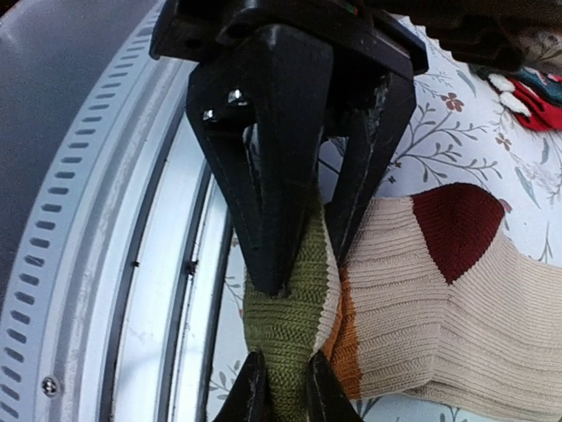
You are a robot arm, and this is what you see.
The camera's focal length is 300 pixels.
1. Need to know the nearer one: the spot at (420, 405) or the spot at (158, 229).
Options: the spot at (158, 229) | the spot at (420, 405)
the spot at (420, 405)
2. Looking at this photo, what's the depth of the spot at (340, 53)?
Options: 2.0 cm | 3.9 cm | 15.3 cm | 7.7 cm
7.7 cm
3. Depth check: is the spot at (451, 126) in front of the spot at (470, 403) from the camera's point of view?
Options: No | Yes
No
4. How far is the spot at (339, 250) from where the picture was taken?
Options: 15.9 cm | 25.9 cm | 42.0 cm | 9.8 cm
9.8 cm
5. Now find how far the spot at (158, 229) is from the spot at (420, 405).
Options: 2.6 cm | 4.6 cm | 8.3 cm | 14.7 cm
14.7 cm
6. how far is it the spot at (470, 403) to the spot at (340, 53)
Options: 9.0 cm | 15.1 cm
15.1 cm
